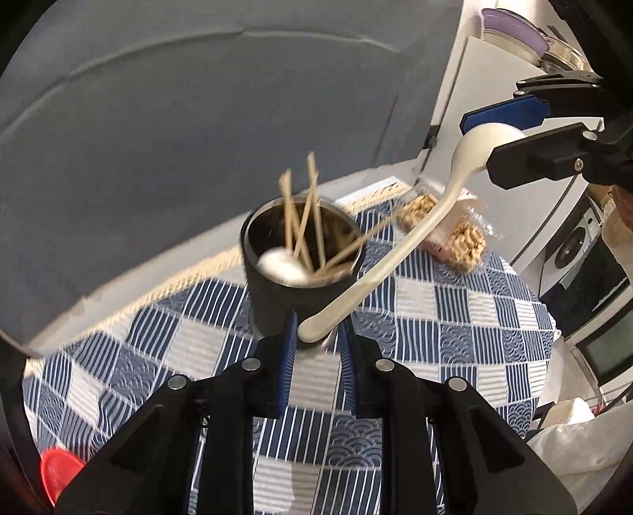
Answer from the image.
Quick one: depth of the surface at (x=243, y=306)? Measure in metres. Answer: 0.321 metres
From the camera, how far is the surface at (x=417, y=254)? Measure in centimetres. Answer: 42.5 centimetres
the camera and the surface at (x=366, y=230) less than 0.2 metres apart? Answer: no
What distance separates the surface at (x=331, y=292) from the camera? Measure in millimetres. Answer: 185 millimetres
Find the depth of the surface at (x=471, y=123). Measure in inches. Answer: 3.7 inches
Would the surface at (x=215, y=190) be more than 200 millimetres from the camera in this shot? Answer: yes
